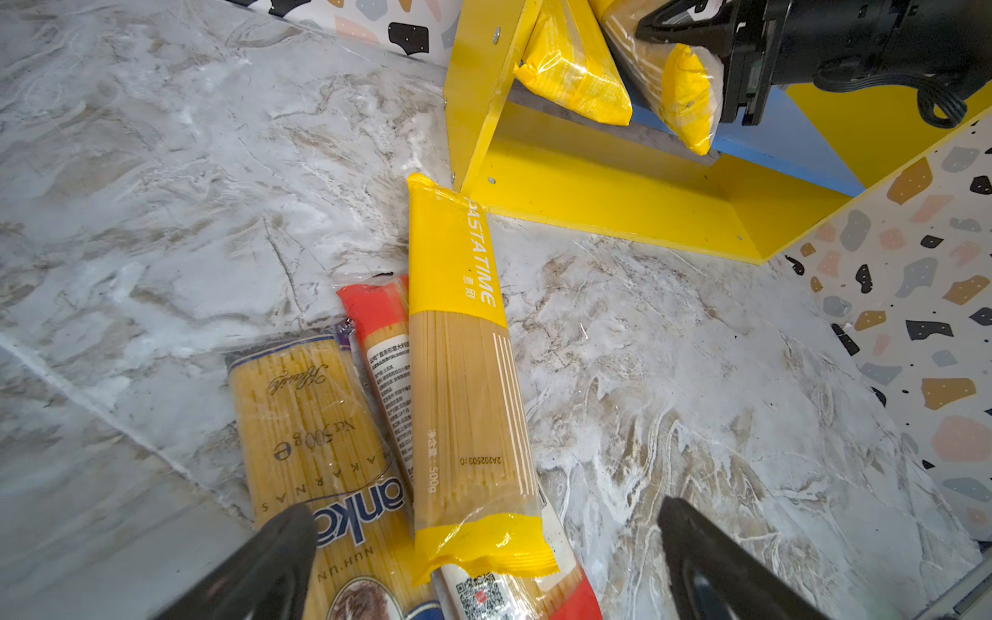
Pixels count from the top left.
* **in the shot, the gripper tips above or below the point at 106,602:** above
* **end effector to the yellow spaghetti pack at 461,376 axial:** 13.4 cm
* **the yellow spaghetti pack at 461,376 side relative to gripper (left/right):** left
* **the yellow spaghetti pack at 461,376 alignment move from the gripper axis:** left by 1.7 cm and down by 4.5 cm
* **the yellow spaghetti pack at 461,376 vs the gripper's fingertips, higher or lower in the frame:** higher
